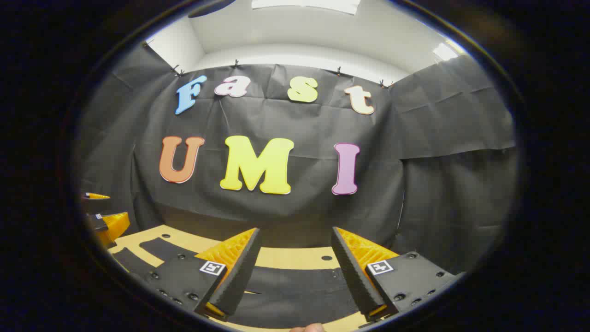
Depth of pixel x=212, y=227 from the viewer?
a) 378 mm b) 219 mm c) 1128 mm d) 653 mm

d) 653 mm

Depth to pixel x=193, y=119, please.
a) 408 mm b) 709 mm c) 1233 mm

b) 709 mm

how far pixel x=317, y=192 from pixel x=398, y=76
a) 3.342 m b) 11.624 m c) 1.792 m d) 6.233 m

c) 1.792 m

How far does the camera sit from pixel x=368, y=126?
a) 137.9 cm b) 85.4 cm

b) 85.4 cm

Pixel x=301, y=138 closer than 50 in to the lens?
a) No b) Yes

b) Yes

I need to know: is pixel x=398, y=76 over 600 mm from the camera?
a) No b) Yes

b) Yes

